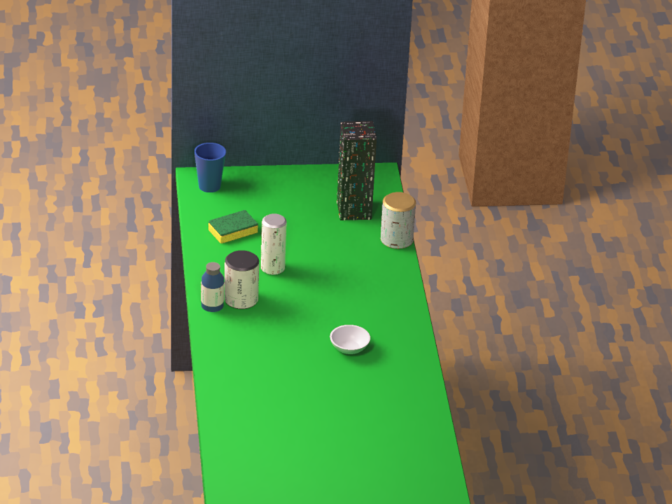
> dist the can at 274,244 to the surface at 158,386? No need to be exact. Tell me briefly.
About 3ft, straight-line.
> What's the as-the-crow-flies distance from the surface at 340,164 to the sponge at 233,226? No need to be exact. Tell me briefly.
approx 1ft
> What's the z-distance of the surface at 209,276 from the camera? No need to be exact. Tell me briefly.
Close to 18ft.
